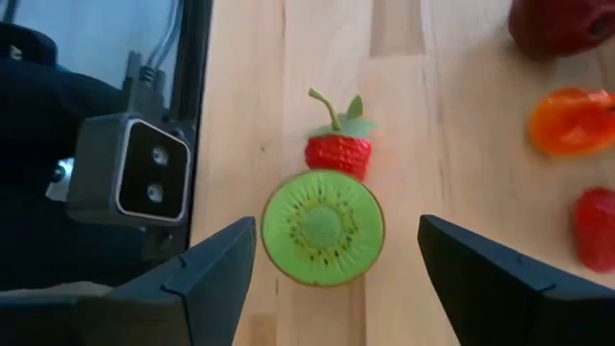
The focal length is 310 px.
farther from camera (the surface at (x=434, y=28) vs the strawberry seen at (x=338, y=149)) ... The surface at (x=434, y=28)
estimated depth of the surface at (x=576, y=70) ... 15.6 cm
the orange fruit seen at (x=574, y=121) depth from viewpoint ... 12.7 cm
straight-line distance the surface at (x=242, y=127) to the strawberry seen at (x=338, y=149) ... 6.8 cm
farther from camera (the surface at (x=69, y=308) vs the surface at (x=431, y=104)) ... The surface at (x=431, y=104)
